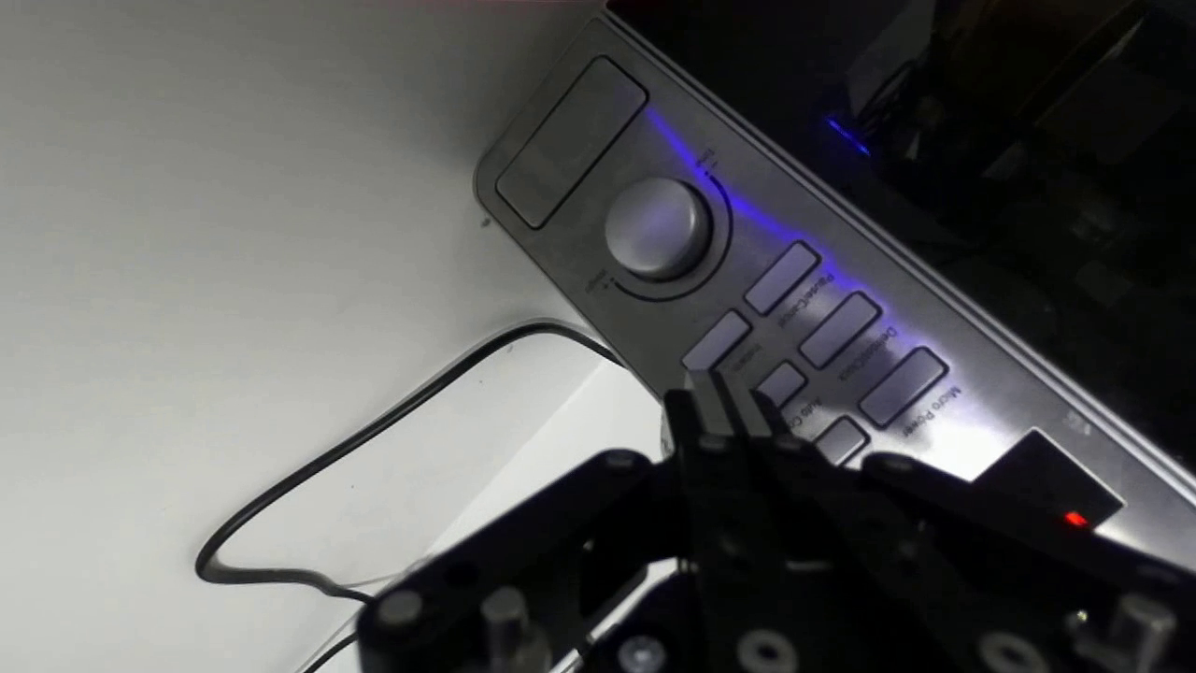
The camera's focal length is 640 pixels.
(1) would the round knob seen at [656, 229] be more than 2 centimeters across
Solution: Yes.
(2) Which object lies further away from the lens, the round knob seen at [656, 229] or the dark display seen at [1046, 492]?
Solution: The round knob.
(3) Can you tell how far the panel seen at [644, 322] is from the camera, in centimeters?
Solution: Roughly 20.3 centimeters.
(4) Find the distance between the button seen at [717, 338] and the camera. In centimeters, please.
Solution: Roughly 19.2 centimeters.
